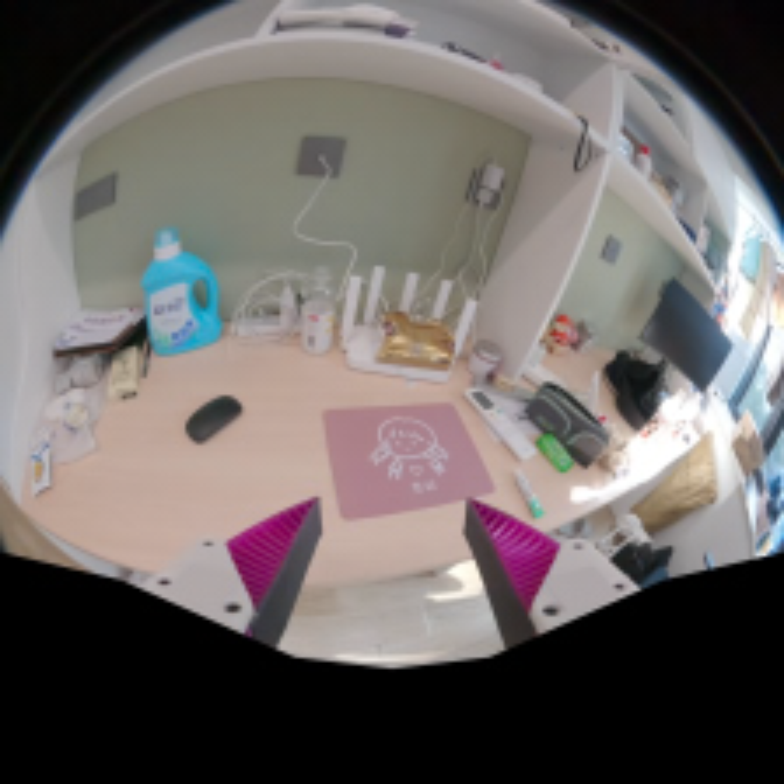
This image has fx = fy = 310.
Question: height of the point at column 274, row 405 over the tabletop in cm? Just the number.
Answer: 0.0

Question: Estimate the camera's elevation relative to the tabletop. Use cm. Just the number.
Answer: 40.5

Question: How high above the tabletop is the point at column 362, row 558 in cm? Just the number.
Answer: 0.0

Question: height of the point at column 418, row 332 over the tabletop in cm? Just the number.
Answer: 9.9

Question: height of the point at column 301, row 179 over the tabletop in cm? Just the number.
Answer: 35.3

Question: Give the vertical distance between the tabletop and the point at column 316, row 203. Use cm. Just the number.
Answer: 29.8

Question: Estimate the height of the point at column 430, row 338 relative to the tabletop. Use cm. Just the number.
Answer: 9.4

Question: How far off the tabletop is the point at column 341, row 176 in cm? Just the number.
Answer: 36.6

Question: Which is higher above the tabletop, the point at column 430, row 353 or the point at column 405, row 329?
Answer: point at column 405, row 329

